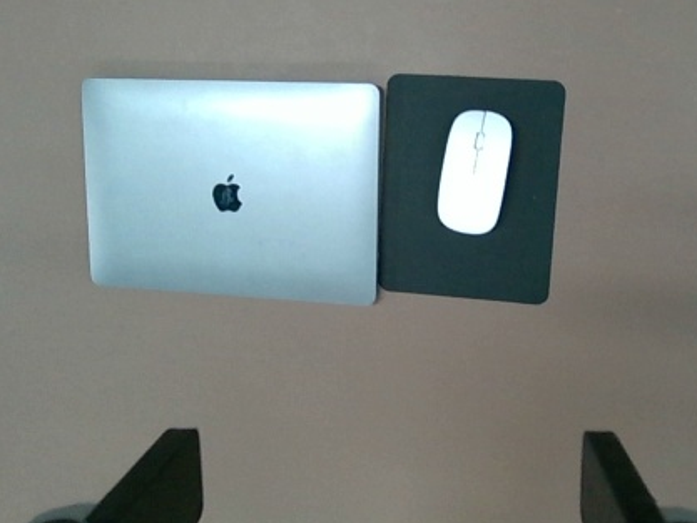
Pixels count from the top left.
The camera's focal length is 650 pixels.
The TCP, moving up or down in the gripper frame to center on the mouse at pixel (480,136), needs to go 100 millimetres up.
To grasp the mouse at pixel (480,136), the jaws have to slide right.
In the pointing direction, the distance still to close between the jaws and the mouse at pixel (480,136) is 433 millimetres.
